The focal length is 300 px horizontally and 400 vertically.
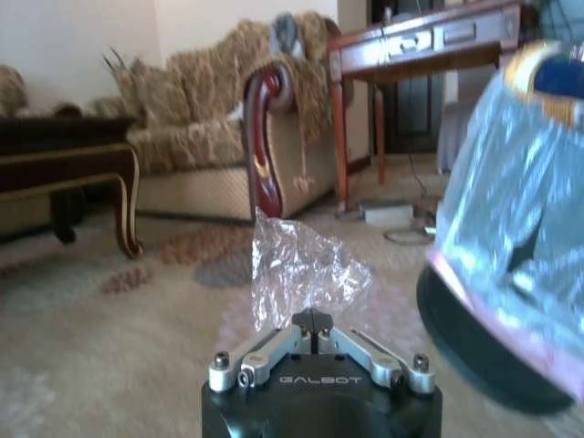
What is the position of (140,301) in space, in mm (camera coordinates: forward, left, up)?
(1058, 557, -214)

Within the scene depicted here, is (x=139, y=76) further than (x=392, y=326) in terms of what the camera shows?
Yes

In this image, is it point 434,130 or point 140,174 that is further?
point 434,130

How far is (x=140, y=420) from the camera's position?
2.011 feet

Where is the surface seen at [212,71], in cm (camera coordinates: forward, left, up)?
(243.3, 68.6, 92.5)

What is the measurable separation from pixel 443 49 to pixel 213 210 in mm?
1375

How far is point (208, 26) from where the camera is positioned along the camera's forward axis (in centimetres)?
338.0

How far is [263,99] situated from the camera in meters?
1.486

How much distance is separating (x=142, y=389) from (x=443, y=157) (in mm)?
2625

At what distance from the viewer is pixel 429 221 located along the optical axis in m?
1.496

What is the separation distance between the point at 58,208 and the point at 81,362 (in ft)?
4.402

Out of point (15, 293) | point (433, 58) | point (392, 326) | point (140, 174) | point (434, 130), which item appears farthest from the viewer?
point (434, 130)

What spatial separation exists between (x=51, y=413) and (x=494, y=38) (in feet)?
5.788

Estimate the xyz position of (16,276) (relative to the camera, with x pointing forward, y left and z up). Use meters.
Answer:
(1.375, 1.298, -0.193)

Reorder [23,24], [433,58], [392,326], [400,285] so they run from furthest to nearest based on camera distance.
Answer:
[23,24] → [433,58] → [400,285] → [392,326]

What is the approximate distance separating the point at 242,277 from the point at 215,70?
173.2 centimetres

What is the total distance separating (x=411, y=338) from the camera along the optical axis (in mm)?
751

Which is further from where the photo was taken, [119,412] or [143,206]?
[143,206]

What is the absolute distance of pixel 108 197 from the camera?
2.474 m

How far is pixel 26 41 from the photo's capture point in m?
2.661

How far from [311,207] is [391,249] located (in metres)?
0.791

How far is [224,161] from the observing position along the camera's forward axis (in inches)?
65.12

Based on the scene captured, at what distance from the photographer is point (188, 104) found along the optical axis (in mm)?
2501
